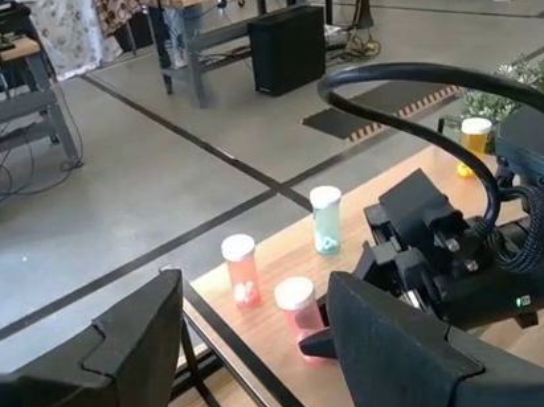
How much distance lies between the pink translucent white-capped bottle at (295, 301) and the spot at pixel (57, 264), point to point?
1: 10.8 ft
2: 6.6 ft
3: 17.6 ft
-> 2
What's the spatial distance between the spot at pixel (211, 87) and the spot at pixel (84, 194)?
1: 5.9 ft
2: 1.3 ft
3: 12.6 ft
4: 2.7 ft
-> 1
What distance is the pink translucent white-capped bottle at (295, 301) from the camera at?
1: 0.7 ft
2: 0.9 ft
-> 2
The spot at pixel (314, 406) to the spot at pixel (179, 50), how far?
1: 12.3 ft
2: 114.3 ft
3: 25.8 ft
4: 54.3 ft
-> 1
